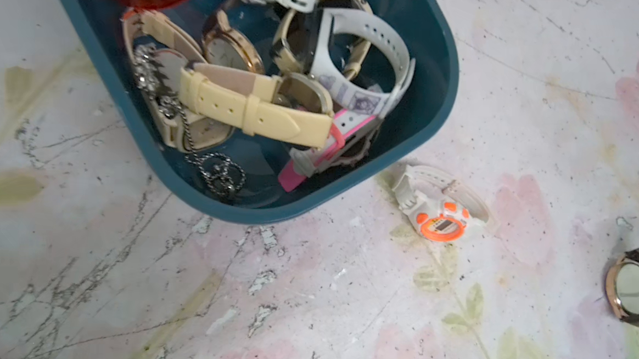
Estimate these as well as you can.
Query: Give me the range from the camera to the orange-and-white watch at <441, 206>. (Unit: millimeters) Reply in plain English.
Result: The z-distance from the camera to the orange-and-white watch at <441, 206> is 220 mm.
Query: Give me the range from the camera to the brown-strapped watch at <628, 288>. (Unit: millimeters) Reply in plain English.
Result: The z-distance from the camera to the brown-strapped watch at <628, 288> is 285 mm.
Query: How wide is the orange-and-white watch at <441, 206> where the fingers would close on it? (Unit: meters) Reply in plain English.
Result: A gripper closing on the orange-and-white watch at <441, 206> needs an opening of about 0.052 m.
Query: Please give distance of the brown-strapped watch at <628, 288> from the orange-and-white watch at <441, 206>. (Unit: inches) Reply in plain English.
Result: The distance separating the brown-strapped watch at <628, 288> and the orange-and-white watch at <441, 206> is roughly 7.3 in.
